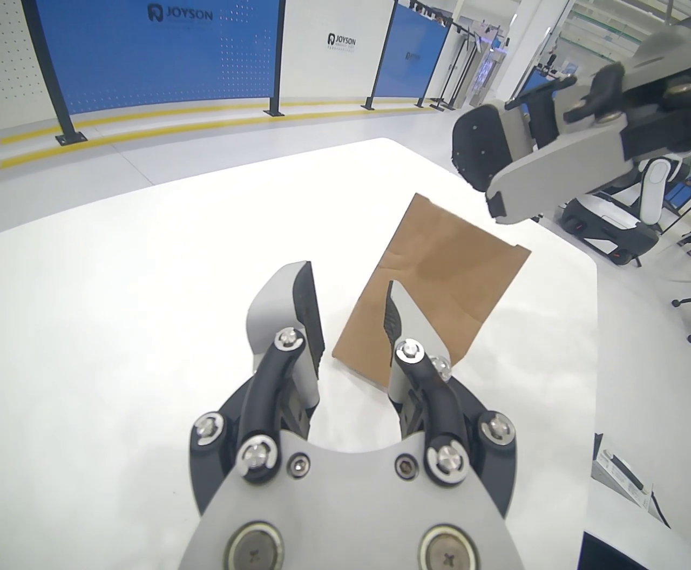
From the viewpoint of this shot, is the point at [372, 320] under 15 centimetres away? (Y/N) N.
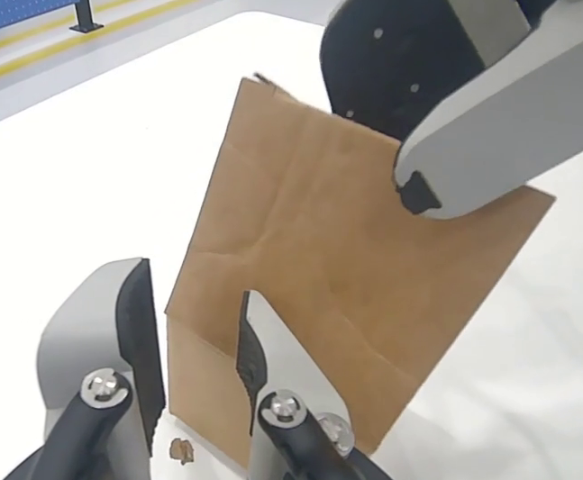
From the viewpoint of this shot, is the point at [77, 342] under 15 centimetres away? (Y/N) Y.
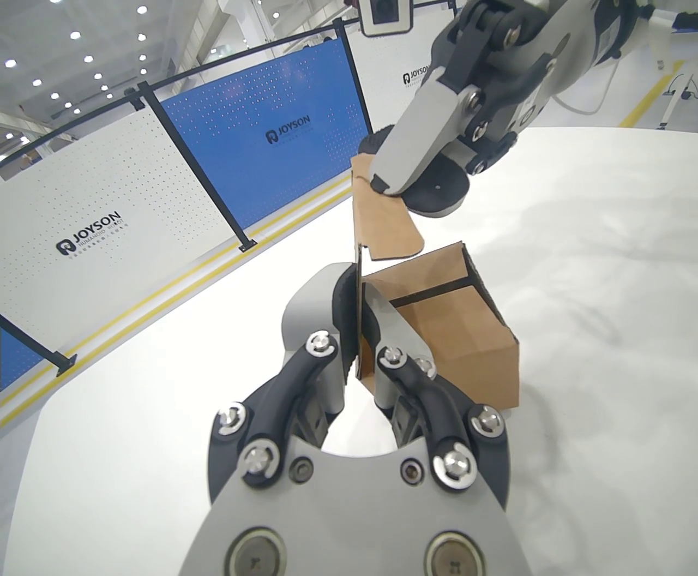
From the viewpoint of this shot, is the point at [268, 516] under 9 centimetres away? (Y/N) Y.
